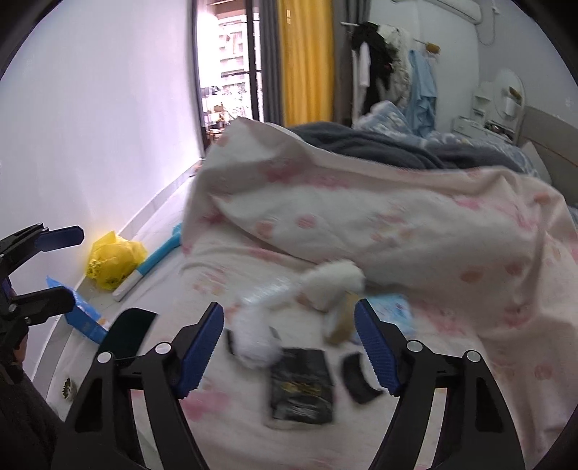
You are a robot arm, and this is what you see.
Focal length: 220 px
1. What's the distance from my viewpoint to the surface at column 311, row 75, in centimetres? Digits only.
145.9
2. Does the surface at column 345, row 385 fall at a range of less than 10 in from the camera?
yes
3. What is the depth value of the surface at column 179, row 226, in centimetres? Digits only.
116.1
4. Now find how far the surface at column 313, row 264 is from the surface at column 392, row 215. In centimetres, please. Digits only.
11.9
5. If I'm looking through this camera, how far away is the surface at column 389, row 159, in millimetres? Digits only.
308
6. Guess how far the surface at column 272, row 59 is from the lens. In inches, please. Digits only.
52.7
